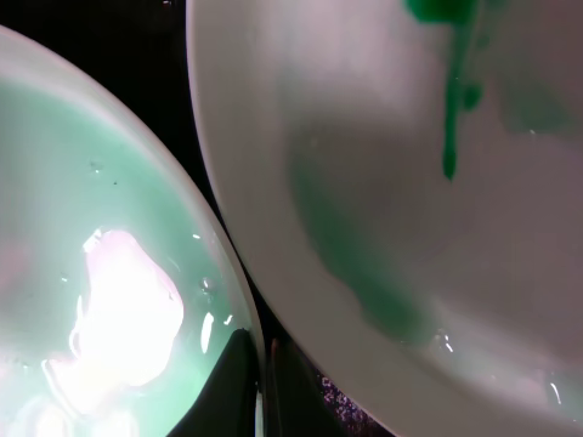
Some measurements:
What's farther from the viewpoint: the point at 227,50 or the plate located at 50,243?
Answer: Farther: the plate located at 50,243
